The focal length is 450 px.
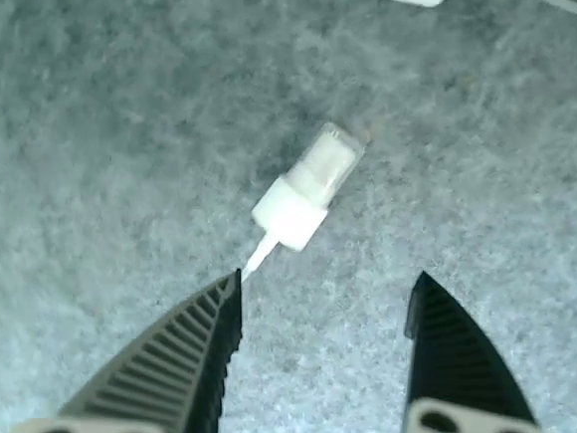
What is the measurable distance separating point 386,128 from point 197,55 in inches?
2.92

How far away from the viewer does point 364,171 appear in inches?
6.98

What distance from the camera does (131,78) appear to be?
0.157 metres

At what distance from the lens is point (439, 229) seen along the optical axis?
19.1cm

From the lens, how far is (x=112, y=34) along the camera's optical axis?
0.151 m

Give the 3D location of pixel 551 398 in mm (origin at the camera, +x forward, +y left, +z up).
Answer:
(232, -137, -95)

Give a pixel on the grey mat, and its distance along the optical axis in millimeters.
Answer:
(96, 120), 162 millimeters

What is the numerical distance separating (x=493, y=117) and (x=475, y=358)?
11.8cm

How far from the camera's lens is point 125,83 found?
6.20 inches

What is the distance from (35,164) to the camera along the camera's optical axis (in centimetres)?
16.6

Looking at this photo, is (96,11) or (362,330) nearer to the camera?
(96,11)

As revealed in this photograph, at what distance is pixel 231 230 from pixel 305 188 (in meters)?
0.038

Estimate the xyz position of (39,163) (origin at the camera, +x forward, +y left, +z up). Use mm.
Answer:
(166, 91, 19)

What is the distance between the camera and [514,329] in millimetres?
214

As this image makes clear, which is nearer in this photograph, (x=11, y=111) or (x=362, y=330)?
(x=11, y=111)

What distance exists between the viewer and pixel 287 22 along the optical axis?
0.505ft

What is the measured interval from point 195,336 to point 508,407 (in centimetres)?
6.3
